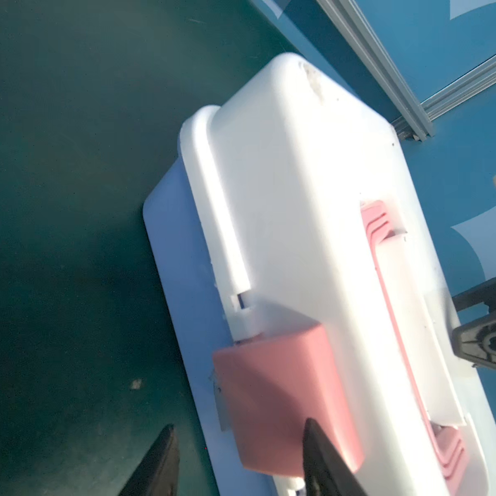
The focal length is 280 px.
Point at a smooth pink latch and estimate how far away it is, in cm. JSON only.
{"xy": [278, 387], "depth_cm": 9.5}
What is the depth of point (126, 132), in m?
0.190
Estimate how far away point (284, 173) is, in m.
0.105
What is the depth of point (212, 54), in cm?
27.8
